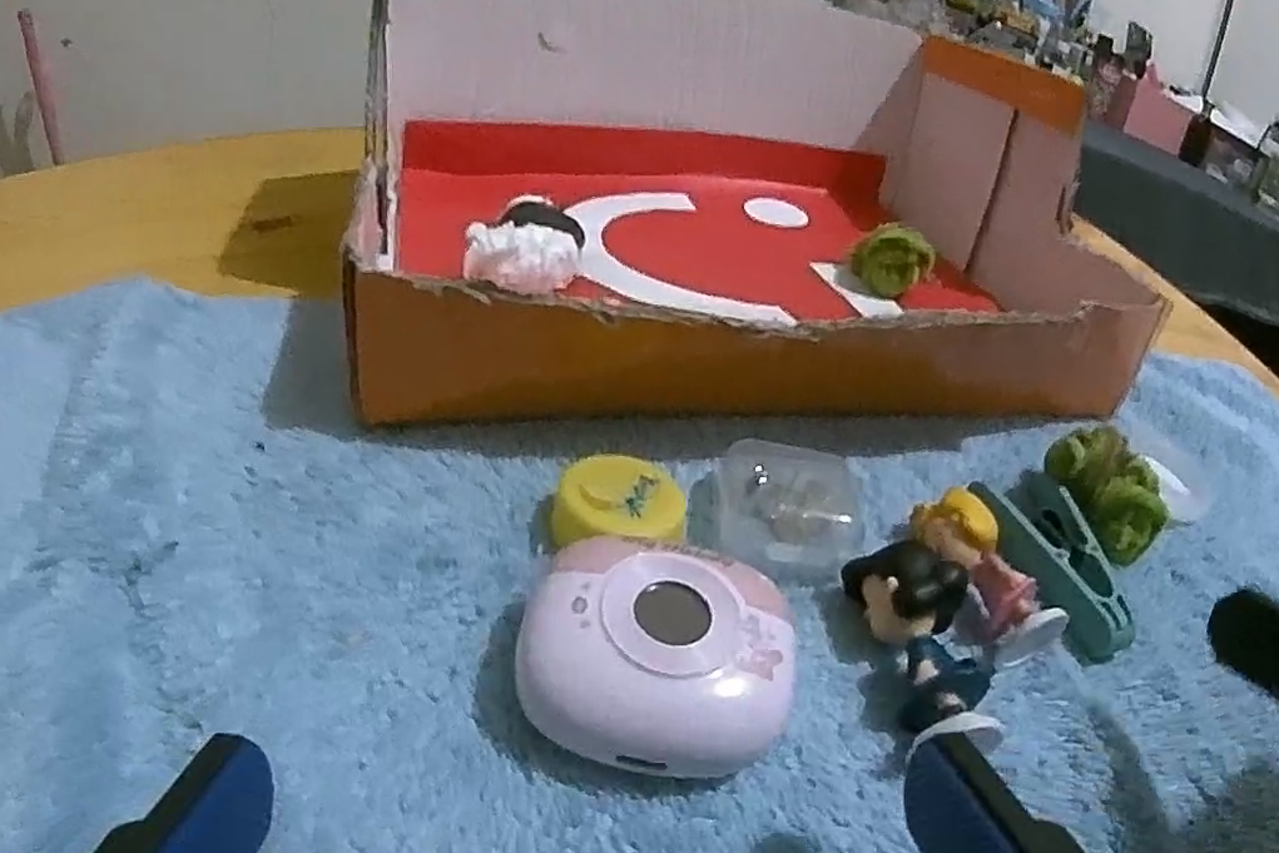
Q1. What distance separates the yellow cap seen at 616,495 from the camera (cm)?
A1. 17.0

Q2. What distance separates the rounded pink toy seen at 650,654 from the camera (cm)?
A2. 13.0

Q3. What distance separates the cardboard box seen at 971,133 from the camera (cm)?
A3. 30.4

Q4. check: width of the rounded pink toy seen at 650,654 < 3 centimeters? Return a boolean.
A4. False

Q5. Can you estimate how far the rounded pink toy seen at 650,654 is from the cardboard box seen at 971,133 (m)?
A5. 0.321

